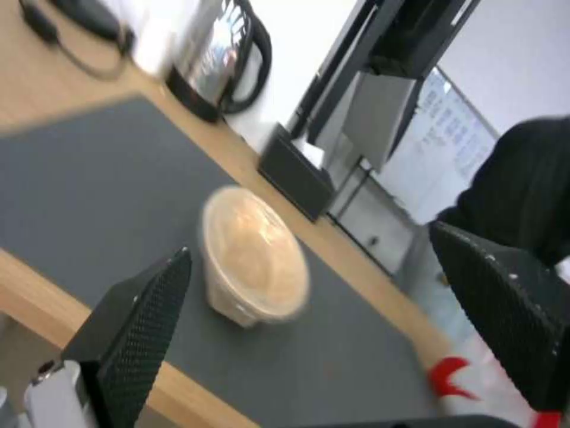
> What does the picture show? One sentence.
A gripper's dark fingers reach toward a pale bowl on a dark grey mat, with a shiny kettle and other items behind it.
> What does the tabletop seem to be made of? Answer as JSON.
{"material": "wood"}
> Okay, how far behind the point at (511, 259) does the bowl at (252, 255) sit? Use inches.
The bowl at (252, 255) is farther from the camera than the point at (511, 259) by 12.6 inches.
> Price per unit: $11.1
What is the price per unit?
The price per unit is $11.1.
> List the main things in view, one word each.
Bowl, mat, kettle, whiteboard, gripper
